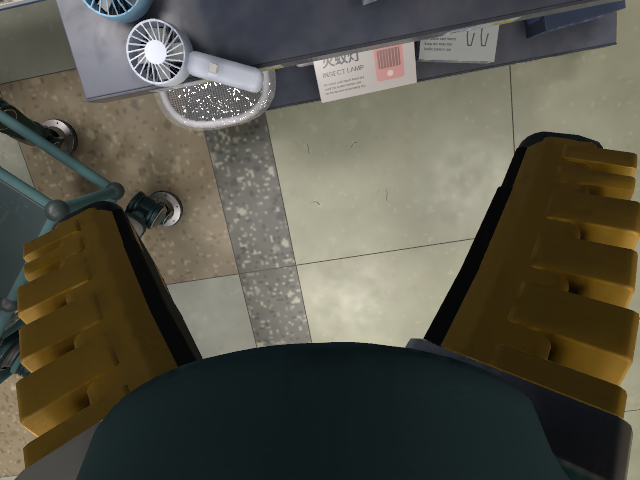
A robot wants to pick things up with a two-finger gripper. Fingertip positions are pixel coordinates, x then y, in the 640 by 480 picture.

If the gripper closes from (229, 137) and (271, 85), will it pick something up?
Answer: No

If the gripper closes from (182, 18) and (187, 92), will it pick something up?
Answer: Yes

